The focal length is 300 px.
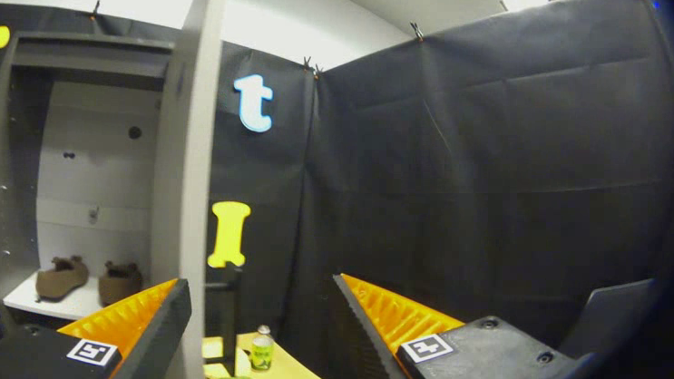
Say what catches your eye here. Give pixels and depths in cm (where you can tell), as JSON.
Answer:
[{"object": "black stand", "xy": [226, 320]}, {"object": "grey shoe cabinet", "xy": [13, 179], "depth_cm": 33.2}, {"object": "small green-labelled bottle", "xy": [263, 347], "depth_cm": 62.5}]

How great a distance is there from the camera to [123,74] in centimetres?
41.9

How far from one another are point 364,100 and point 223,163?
2.194ft

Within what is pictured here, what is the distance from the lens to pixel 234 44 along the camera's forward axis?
1155 millimetres

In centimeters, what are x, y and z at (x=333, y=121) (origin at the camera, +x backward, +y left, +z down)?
(-135.0, 1.0, -35.6)

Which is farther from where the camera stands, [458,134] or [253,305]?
[253,305]

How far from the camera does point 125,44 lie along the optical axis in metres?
0.385

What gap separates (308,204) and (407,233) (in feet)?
1.853

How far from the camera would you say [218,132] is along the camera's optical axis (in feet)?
3.683

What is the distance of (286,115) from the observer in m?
1.365

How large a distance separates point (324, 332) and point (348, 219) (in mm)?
617

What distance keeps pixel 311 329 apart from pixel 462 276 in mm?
804

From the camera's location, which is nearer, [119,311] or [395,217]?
[119,311]

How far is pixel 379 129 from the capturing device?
3.742 feet

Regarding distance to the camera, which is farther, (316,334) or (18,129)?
(316,334)

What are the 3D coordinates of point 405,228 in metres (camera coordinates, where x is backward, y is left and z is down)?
(-1.018, -0.241, 0.159)

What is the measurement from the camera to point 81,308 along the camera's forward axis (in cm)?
38.4

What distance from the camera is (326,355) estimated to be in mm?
1196
